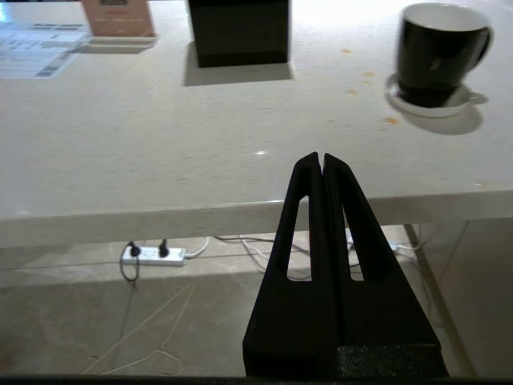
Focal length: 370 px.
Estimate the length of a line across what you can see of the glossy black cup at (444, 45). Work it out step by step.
Actual size ≈ 12.1 cm
Opposite edges: (438, 106), (449, 4)
Size in the image = √((449 − 438)² + (106 − 4)²) = 103 px
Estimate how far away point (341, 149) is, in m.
0.387
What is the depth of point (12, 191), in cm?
34.1
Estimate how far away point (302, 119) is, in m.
0.431
